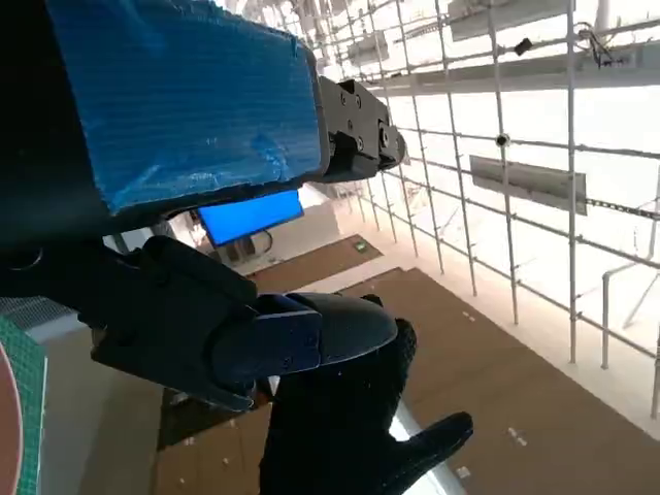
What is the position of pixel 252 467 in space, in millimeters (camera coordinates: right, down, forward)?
(-439, 1248, 2305)

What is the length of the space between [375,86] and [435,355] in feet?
9.129

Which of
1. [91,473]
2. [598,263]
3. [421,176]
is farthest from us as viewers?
[421,176]

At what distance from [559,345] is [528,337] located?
207mm

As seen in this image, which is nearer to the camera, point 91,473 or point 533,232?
point 91,473

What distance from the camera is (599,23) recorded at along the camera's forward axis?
2.008 m

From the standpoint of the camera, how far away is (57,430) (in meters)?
1.719

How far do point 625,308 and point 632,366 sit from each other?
1.170 feet

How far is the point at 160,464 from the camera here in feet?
8.084

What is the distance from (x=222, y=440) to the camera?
99.50 inches

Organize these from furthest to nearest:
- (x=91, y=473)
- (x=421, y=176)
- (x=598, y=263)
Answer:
(x=421, y=176) > (x=598, y=263) > (x=91, y=473)

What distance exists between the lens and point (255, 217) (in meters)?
1.440

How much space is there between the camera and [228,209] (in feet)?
4.567

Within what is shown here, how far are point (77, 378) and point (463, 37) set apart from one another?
3.191 m

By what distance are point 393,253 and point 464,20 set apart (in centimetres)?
236.2

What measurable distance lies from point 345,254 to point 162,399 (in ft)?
8.034

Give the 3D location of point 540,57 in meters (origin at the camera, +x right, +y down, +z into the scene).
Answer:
(1.236, -1.125, 2.333)

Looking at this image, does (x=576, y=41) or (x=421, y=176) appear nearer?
(x=576, y=41)

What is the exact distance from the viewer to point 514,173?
2.920 m

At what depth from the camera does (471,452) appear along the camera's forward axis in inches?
82.96

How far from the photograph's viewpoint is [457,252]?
155.02 inches

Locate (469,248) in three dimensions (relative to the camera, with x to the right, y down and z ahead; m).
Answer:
(1.285, -0.020, 3.682)
